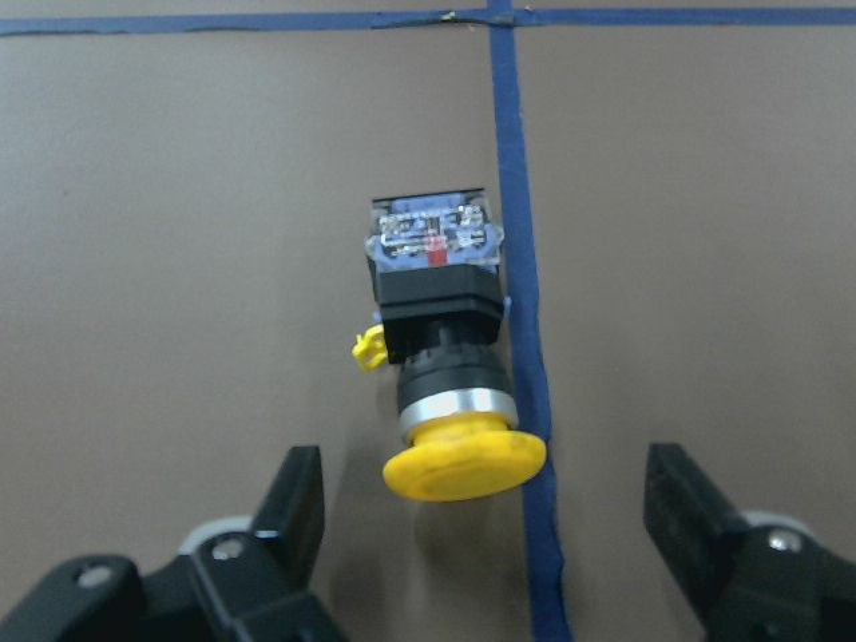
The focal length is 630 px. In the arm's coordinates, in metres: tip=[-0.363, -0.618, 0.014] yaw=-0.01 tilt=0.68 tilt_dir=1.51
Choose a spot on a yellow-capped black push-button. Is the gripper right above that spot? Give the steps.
Yellow-capped black push-button: pixel (450, 363)
Where the gripper would land: (483, 470)
Error right in the image ≈ -0.009 m
Error up in the image ≈ 0.021 m
Image right, in the arm's axes = (cos(yaw), sin(yaw)) = (cos(-0.01), sin(-0.01)) = (1.000, -0.010)
Image up, in the arm's axes = (-sin(yaw), cos(yaw)) = (0.010, 1.000)
Move = error right × image right + error up × image up = -0.009 × (1.000, -0.010) + 0.021 × (0.010, 1.000) = (-0.009, 0.021) m
Target = tip + move = (-0.363, -0.618) + (-0.009, 0.021) = (-0.372, -0.597) m
Length of the move = √((-0.009)² + 0.021²) = 0.023 m
Lined up (within 0.02 m)? 0.023 ≥ 0.02, so no
